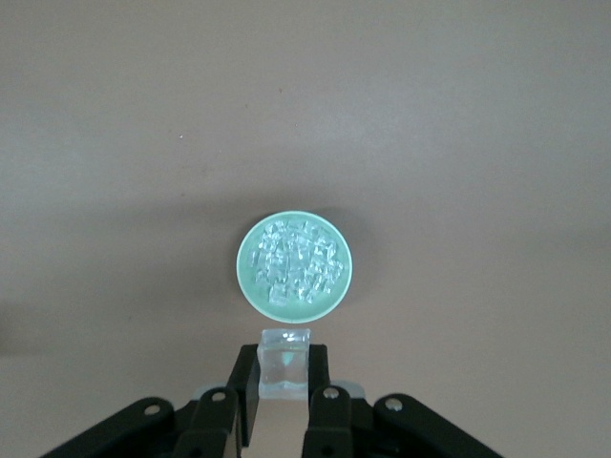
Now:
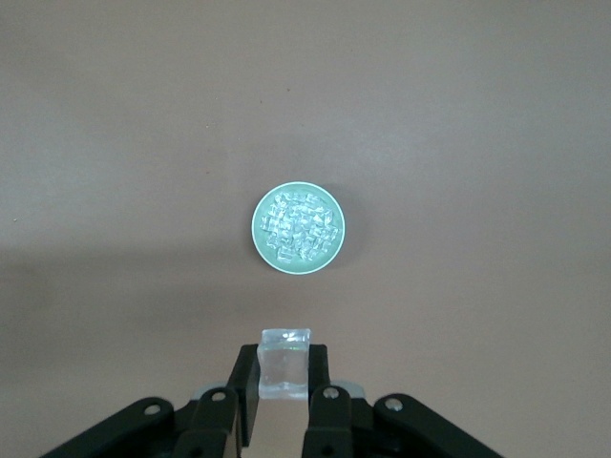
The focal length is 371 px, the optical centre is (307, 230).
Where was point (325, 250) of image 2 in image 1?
[327, 291]
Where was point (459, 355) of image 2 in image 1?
[485, 404]
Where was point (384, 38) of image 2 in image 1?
[401, 22]
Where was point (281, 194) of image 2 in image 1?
[272, 223]
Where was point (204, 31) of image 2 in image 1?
[172, 15]
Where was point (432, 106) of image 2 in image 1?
[461, 110]
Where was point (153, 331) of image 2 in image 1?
[125, 380]
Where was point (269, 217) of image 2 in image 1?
[259, 250]
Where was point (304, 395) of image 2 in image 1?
moved
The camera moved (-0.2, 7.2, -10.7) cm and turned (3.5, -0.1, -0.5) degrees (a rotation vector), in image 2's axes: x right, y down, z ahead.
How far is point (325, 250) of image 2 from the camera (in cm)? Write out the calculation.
In image 1: (327, 291)
Lens distortion: small
With the camera's turn undone = (327, 291) rotated by (-3.5, 0.1, 0.5) degrees = (327, 315)
Shift in y = 315 - 250 = 65 px
Pixels from centre = 315 - 230 = 85 px
Depth = (focal length * move down - pixels from centre * move ahead) / shift = (371 * 7.2 - 85 * (-10.7)) / 65 = (2671.2 - (-909.5)) / 65 = 3580.7 / 65 = 55.1 cm
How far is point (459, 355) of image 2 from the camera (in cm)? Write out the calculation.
In image 1: (485, 404)
Lens distortion: small
With the camera's turn undone = (485, 404) rotated by (-3.5, 0.1, 0.5) degrees = (490, 434)
Shift in y = 434 - 355 = 79 px
Pixels from centre = 434 - 230 = 204 px
Depth = (focal length * move down - pixels from centre * move ahead) / shift = (371 * 7.2 - 204 * (-10.7)) / 79 = (2671.2 - (-2182.8)) / 79 = 4854 / 79 = 61.4 cm
